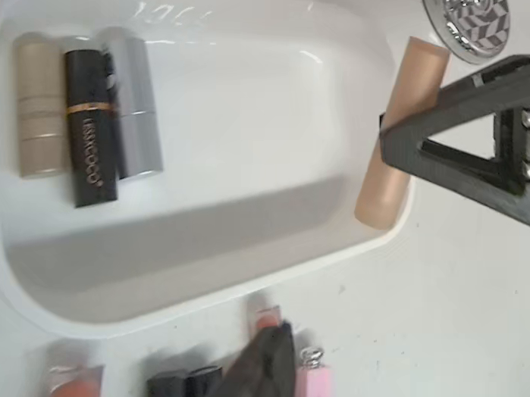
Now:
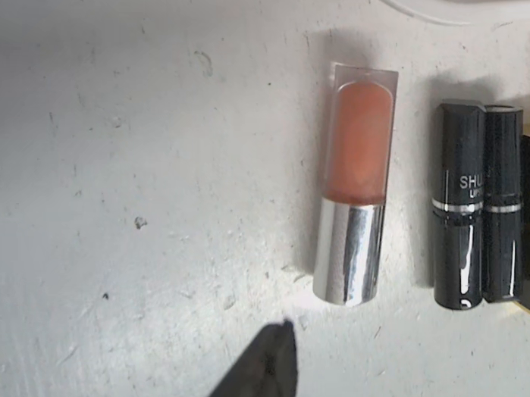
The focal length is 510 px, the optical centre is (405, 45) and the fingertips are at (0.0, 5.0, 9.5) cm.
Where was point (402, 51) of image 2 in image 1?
[116, 344]
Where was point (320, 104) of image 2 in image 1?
out of view
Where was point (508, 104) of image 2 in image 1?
[214, 365]
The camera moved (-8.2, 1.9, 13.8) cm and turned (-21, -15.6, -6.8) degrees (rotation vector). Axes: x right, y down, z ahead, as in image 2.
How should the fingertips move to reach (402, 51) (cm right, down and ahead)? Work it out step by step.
In image 1: (116, 344)
Lens distortion: small
Without the rotation = (116, 344) rotated by (21, 15.6, 6.8) degrees = (284, 91)
Parallax in x = 284 - 402 = -118 px
Pixels from centre = 284 - 405 = -121 px
Depth = (focal length · move right - pixels from centre · move ahead) / parallax = (510 · (-8.2) - (-121) · 13.8) / (-118) = (-4182 - (-1669.8)) / (-118) = -2512.2 / (-118) = 21.3 cm
Right of the camera = (x - centre x) · depth / focal length = (402 - 405) · 21.3 / 510 = -0.1 cm
Down from the camera = (y - centre y) · depth / focal length = (51 - 45) · 21.3 / 510 = 0.3 cm
Offset = (right, down, depth) - fingertips = (-0.1, 0.3, 21.3) - (0.0, 5.0, 9.5) = (-0.1, -4.7, 11.8) cm
Between the fingers? no
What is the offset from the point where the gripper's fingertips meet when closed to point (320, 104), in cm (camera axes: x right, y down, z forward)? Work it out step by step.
In image 1: out of view, so can't triangulate
Depth by eye ≈ 19.0 cm
Right of the camera = (x - centre x) · depth / focal length = (320 - 405) · 19.0 / 510 = -3.2 cm
Down from the camera = (y - centre y) · depth / focal length = (104 - 45) · 19.0 / 510 = 2.2 cm
Offset = (right, down, depth) - fingertips = (-3.2, 2.2, 19.0) - (0.0, 5.0, 9.5) = (-3.2, -2.8, 9.5) cm
Between the fingers? no
